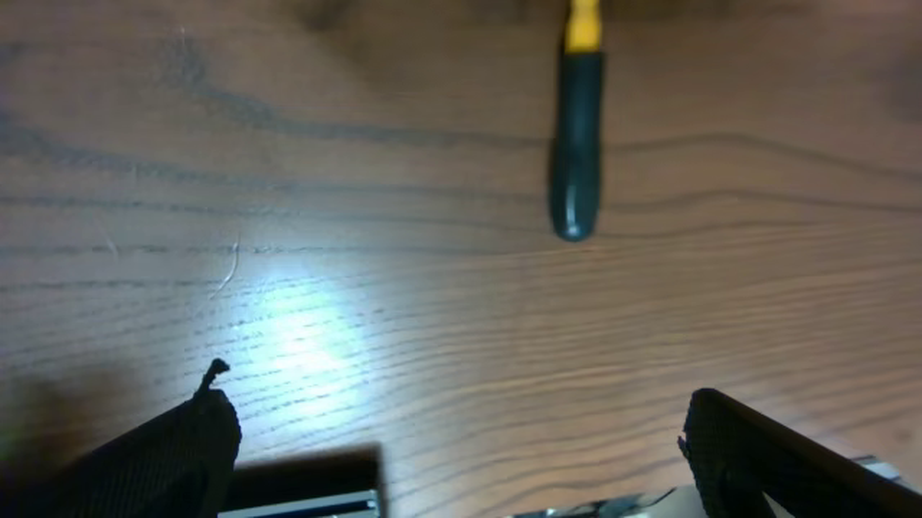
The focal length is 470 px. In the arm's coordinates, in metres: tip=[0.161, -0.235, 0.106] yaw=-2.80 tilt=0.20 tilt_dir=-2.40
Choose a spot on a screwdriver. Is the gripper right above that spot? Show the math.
Screwdriver: at (578, 141)
Where the gripper would land: (407, 244)
Gap right in the picture ≈ 0.068 m
Gap up in the picture ≈ 0.045 m
Picture right, in the arm's axes = (cos(yaw), sin(yaw)) = (cos(-2.80), sin(-2.80)) = (-0.942, -0.335)
Picture up, in the arm's axes = (-sin(yaw), cos(yaw)) = (0.335, -0.942)
Move = gap right × picture right + gap up × picture up = 0.068 × (-0.942, -0.335) + 0.045 × (0.335, -0.942) = (-0.049, -0.065) m
Goal = tip + move = (0.161, -0.235) + (-0.049, -0.065) = (0.112, -0.300) m
Length of the move = √((-0.049)² + (-0.065)²) = 0.081 m
Lined up (within 0.02 m)? 0.081 ≥ 0.02, so no
